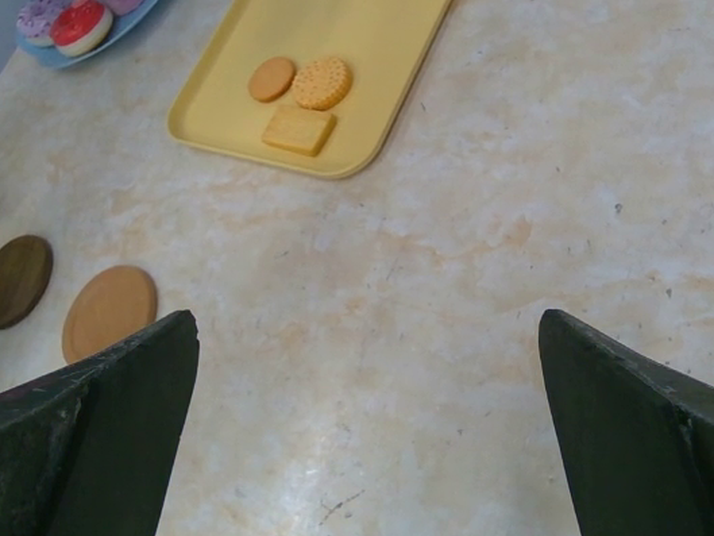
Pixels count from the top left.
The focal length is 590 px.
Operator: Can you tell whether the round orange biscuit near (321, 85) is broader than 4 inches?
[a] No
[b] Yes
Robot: [a] No
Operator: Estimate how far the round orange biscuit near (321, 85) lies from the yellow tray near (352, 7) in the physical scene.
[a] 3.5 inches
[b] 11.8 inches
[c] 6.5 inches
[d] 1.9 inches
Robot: [a] 3.5 inches
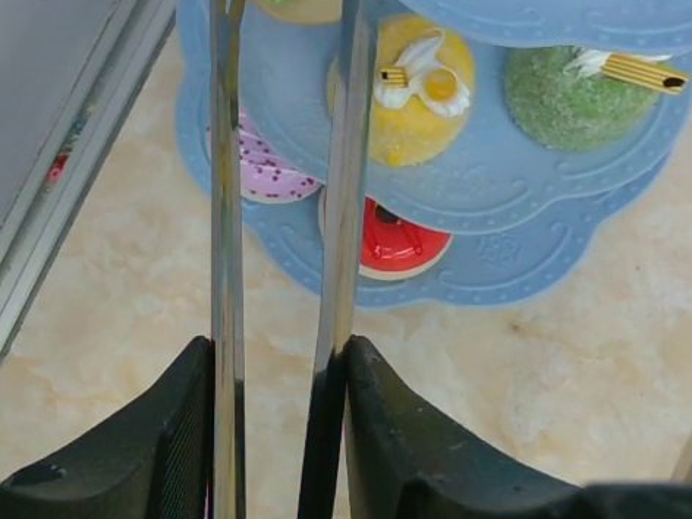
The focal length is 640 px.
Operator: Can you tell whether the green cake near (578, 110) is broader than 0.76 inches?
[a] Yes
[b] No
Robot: [a] Yes
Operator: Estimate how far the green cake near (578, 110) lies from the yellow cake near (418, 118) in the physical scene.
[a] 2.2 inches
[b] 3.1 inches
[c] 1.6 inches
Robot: [a] 2.2 inches
